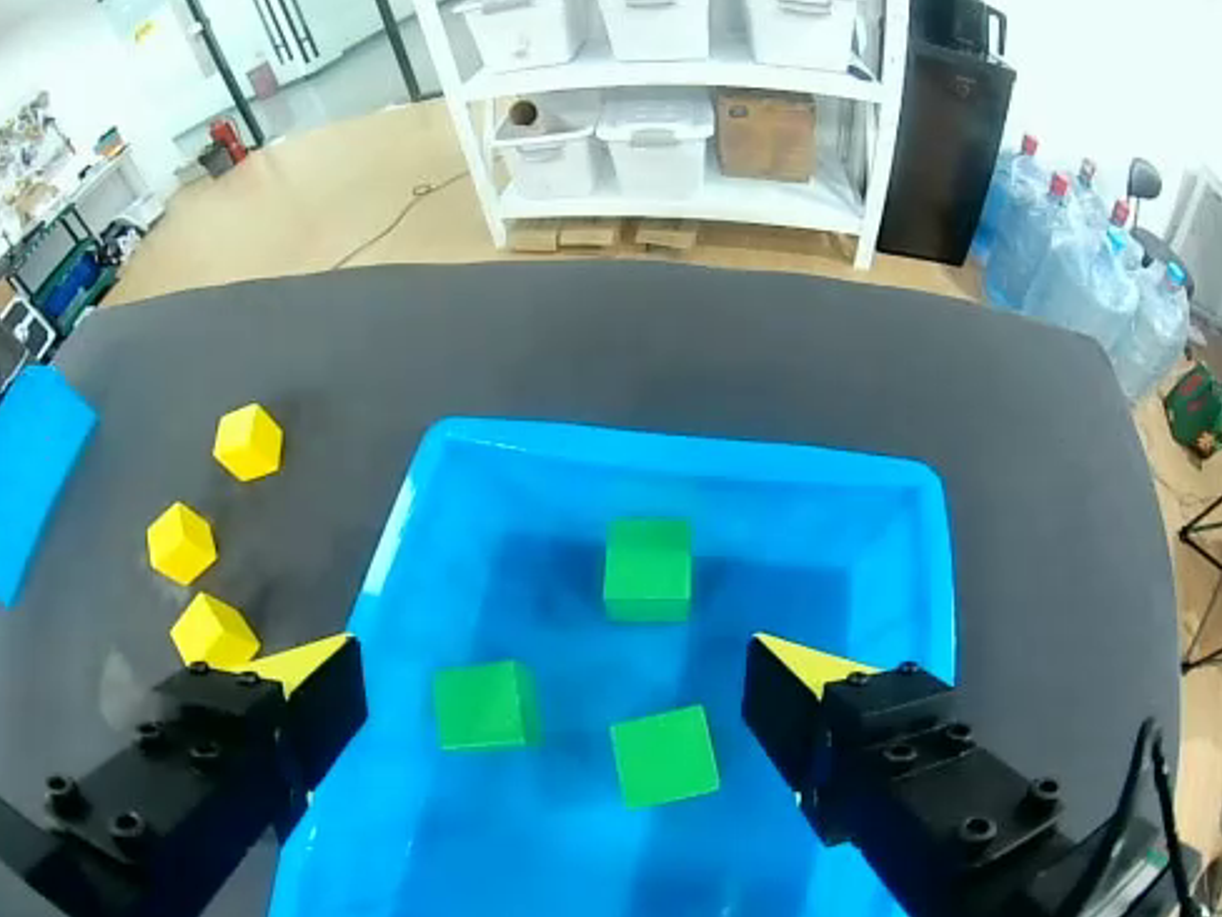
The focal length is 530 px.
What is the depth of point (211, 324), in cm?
39.4
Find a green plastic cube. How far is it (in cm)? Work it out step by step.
Position in the image: (647, 549)
Edge pixels: (604, 571), (692, 571)
Span in the image = 692 − 604 = 88 px
True span ≈ 3.0 cm
Distance from the camera = focal length × true span / span in the image = 530 × 3.0 / 88 = 18.1 cm
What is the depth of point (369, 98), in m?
2.821
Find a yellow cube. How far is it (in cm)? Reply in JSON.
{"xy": [246, 449], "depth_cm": 25.8}
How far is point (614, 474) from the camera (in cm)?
16.6
